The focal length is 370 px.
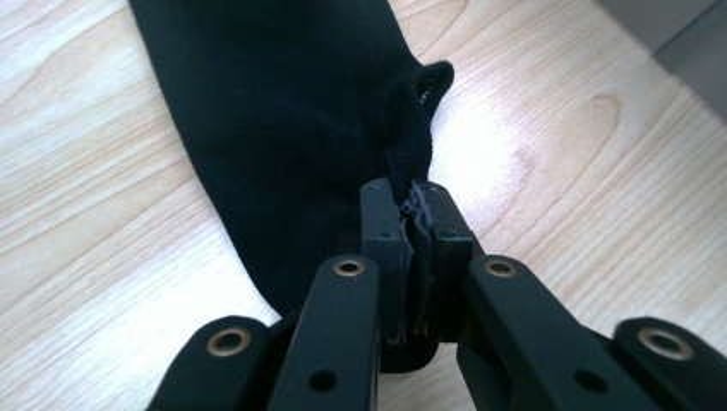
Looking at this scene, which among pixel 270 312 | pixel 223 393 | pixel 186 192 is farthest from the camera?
pixel 186 192

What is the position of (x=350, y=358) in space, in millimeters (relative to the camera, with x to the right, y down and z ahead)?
(-2, 22, 53)

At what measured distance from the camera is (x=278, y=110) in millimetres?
103

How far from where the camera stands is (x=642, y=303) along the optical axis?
0.112 m

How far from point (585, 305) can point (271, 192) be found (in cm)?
9.8

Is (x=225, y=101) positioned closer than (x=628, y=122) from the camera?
Yes

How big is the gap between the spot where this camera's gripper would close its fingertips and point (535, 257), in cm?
4.6

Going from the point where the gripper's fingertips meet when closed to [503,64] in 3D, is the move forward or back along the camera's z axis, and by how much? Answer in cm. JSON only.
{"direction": "forward", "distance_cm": 2.4}

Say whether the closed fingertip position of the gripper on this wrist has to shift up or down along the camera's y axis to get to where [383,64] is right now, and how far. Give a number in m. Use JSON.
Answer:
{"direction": "up", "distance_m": 0.045}

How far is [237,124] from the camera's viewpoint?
0.102m

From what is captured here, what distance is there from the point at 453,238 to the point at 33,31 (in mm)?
161

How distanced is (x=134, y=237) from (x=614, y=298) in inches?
5.78

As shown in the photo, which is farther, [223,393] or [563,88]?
[563,88]

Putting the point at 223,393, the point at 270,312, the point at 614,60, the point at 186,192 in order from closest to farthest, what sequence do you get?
the point at 223,393
the point at 270,312
the point at 186,192
the point at 614,60

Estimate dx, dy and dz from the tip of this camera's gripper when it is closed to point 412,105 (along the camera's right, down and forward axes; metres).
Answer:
(0.003, -0.029, -0.013)

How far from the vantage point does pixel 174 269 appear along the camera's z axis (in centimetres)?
10.9

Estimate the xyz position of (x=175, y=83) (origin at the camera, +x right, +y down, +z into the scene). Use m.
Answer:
(-0.056, -0.037, 0.110)

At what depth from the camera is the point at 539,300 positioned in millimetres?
63

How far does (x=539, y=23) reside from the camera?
0.141 meters

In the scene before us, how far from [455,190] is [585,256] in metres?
0.045

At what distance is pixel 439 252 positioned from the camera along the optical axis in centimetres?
7.6

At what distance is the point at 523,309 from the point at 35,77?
164 mm

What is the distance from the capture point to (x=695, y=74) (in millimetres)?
132

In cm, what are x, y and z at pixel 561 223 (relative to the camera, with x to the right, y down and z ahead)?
(6.3, 0.6, 11.9)

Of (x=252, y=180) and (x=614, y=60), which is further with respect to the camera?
(x=614, y=60)

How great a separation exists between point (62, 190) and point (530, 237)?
147 millimetres

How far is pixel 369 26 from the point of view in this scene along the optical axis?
120 mm
